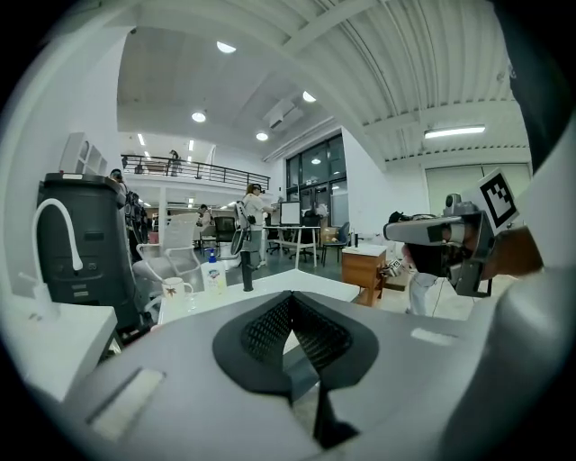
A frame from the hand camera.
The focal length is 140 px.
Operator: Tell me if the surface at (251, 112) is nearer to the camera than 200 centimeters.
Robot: no
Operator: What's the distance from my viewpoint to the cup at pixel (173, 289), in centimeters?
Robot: 33.8 centimeters
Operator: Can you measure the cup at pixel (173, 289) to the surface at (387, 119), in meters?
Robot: 3.177 meters
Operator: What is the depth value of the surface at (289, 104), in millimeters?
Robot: 3897 millimeters
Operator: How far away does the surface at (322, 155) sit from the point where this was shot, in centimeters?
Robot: 539.7 centimeters
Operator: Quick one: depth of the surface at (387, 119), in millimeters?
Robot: 1647 millimeters
